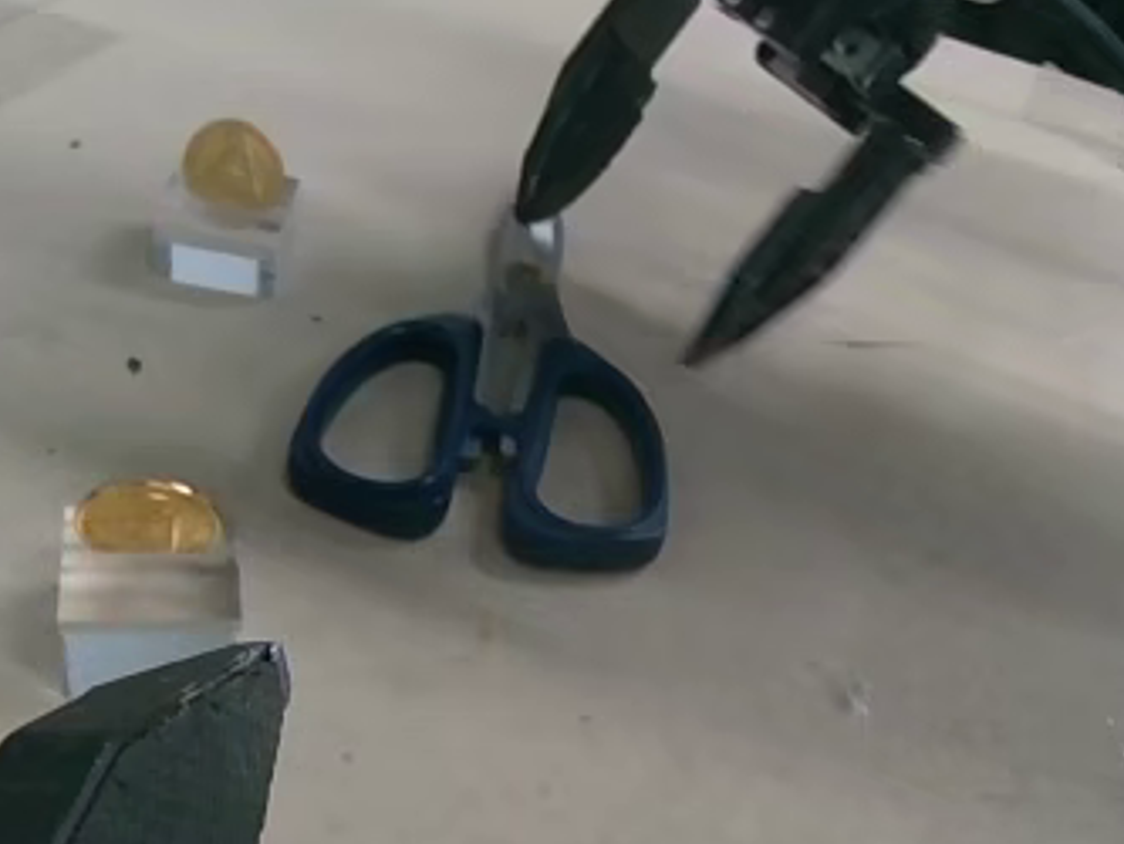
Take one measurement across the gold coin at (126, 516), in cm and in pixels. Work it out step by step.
Physical size ≈ 2.3 cm
Edge pixels: (75, 516), (217, 516)
Size in pixels = 217 - 75 = 142 px
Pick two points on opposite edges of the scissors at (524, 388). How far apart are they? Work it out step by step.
Physical size ≈ 6.9 cm
Edge pixels: (347, 352), (652, 415)
Size in pixels = √((652 - 347)² + (415 - 352)²) = 311 px
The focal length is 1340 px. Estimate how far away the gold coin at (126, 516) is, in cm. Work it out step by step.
Distance = focal length · physical size / size in pixels = 1340 · 2.3 / 142 = 21.7 cm
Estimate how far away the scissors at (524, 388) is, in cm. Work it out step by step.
Distance = focal length · physical size / size in pixels = 1340 · 6.9 / 311 = 29.7 cm
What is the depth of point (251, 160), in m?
0.31
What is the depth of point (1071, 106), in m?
0.59
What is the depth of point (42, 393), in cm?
27.5
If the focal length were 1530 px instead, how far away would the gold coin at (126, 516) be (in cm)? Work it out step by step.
Distance = focal length · physical size / size in pixels = 1530 · 2.3 / 142 = 24.8 cm
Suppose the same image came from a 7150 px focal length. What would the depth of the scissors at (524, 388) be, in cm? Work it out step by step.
Distance = focal length · physical size / size in pixels = 7150 · 6.9 / 311 = 158.6 cm
